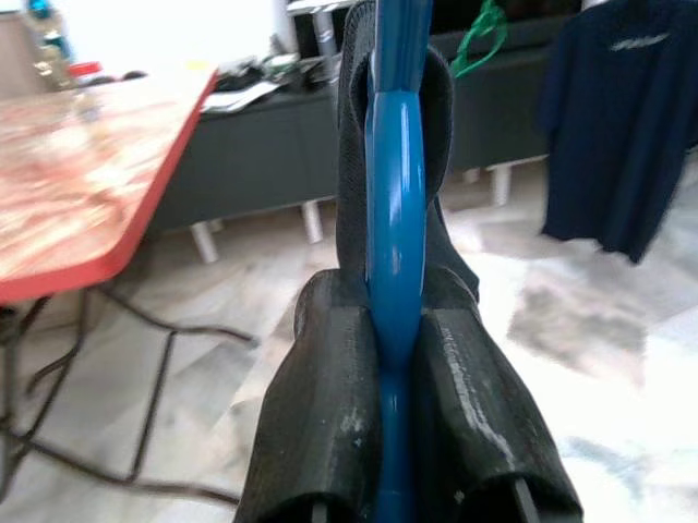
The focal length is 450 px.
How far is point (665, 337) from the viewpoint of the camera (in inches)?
41.66

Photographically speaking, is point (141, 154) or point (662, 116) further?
point (662, 116)

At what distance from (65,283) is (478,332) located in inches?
14.30

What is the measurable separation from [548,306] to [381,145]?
1.235 meters

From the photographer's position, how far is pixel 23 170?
56.0cm

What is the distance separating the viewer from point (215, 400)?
1052 millimetres

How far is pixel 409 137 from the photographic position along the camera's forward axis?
0.251 ft

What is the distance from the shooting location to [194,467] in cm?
91.2

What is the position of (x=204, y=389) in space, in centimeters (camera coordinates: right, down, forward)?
(-36.8, 31.1, 108.1)

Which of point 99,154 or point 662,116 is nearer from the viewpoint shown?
point 99,154

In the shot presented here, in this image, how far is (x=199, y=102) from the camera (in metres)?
0.771

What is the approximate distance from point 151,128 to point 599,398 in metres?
1.023

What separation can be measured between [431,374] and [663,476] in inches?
40.17

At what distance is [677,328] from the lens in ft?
3.527

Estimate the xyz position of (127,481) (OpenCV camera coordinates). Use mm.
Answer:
(-394, 378, 757)

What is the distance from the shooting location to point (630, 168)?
1016mm

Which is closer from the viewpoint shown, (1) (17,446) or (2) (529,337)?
(1) (17,446)

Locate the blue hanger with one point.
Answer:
[395,218]
